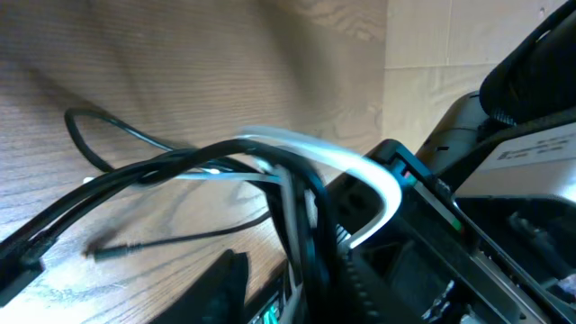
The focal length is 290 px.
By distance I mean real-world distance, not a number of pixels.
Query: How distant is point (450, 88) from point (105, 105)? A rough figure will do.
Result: Roughly 86 centimetres.
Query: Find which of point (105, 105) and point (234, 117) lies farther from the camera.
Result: Point (234, 117).
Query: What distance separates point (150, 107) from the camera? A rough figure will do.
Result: Roughly 24 centimetres.
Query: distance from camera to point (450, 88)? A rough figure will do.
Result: Roughly 81 centimetres.
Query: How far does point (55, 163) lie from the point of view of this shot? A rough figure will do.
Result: Roughly 19 centimetres.
